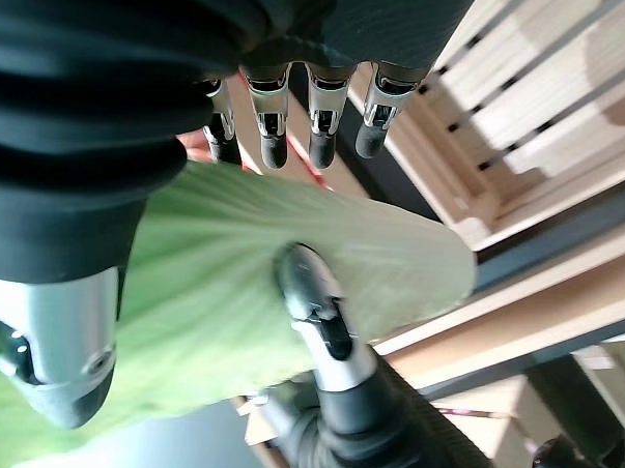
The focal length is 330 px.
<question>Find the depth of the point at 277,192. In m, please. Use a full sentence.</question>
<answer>The point at 277,192 has a depth from the camera of 0.144 meters.</answer>
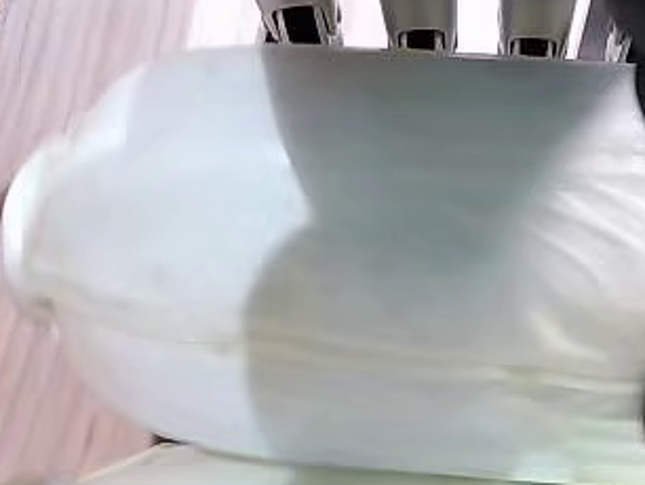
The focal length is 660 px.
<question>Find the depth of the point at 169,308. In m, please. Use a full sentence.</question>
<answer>The point at 169,308 has a depth from the camera of 0.128 meters.</answer>
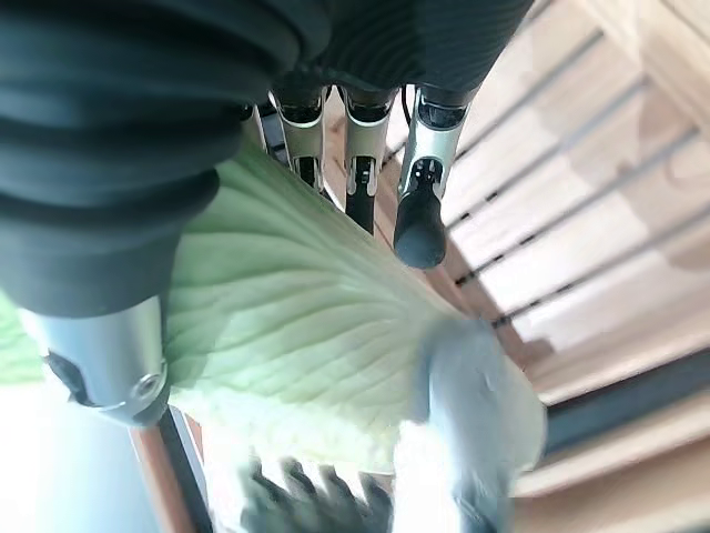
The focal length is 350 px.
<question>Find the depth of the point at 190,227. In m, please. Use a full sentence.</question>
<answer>The point at 190,227 has a depth from the camera of 0.084 meters.</answer>
